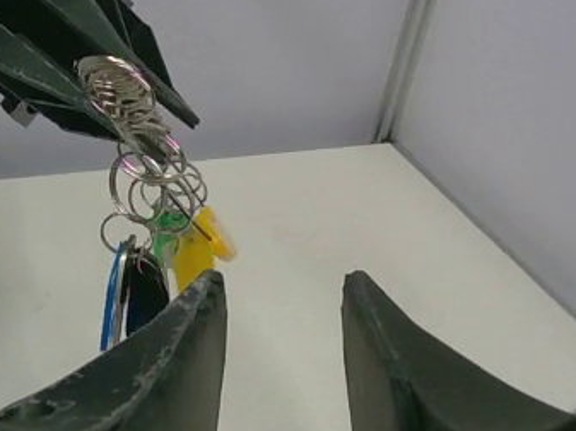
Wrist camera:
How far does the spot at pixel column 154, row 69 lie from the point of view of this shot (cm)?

29.1

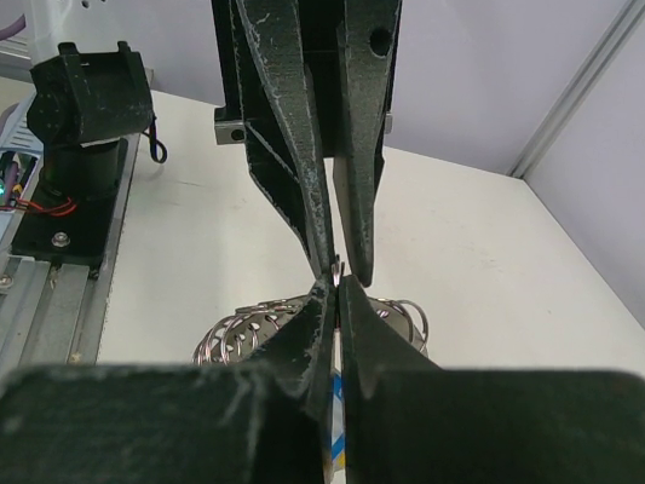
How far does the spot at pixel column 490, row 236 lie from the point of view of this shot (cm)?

70.3

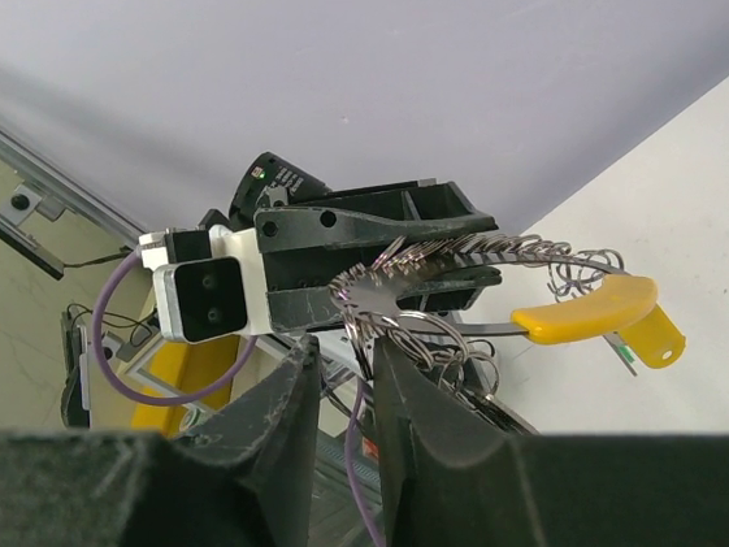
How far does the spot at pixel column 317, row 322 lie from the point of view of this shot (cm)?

24.4

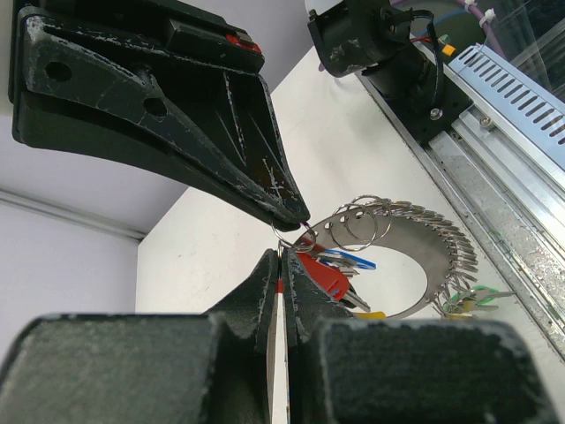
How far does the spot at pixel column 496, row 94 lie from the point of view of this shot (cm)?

35.7

